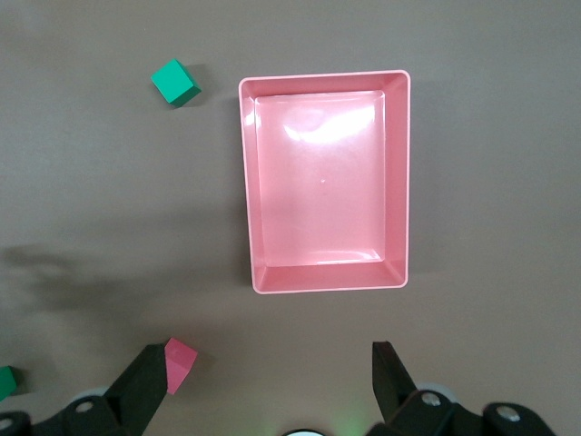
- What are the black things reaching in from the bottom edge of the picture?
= Robot gripper fingers
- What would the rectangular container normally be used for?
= It is normally used for holding or carrying small items.
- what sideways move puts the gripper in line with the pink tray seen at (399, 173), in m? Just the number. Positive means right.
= 0.181
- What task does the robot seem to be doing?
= It seems to be picking up small blocks, perhaps to sort them or put them away.
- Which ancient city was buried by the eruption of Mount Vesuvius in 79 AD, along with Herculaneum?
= Pompeii was buried by that eruption.
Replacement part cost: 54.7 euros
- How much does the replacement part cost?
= 54.7 euros
